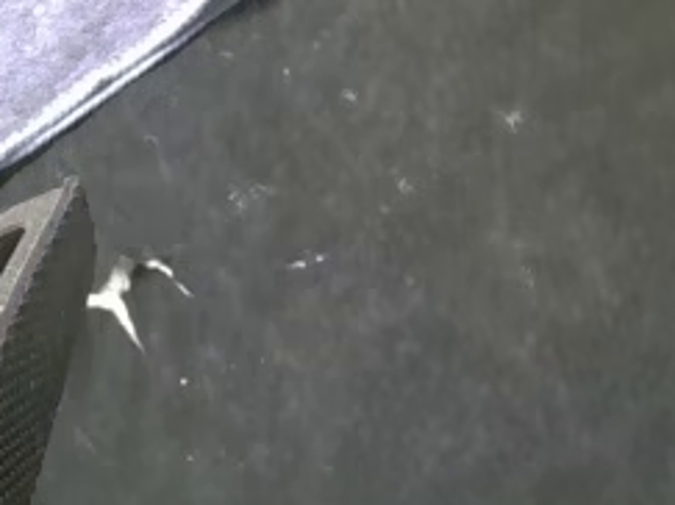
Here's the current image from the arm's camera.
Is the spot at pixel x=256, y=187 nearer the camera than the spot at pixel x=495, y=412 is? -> No
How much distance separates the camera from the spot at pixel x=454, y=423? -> Somewhere near 235 millimetres.
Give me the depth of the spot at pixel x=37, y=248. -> It's roughly 112 millimetres from the lens.
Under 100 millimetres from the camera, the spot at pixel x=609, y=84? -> No
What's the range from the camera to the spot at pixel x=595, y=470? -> The camera is 221 millimetres from the spot at pixel x=595, y=470.
